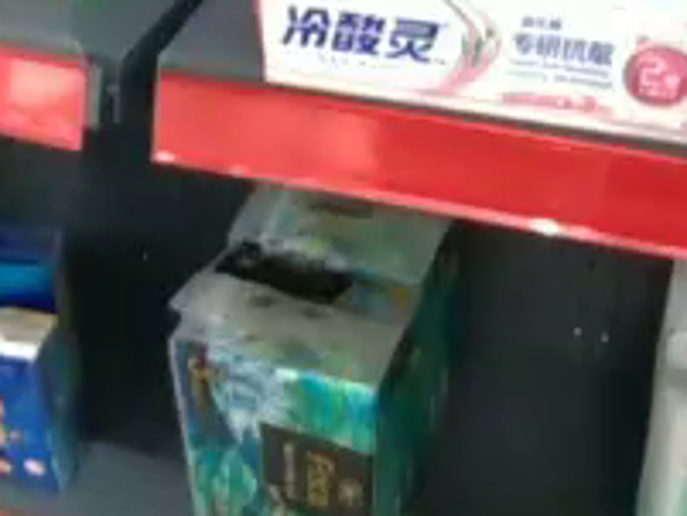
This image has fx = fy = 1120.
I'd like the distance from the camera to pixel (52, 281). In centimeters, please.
Approx. 71.4 centimeters.
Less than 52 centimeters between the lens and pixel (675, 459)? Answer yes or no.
No.
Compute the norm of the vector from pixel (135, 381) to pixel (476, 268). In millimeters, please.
Approx. 265 millimeters.
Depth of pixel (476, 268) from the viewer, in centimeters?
Approx. 83.2 centimeters.
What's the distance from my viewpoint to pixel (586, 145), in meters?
Approx. 0.440 meters.
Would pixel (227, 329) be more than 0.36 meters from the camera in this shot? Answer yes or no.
Yes.
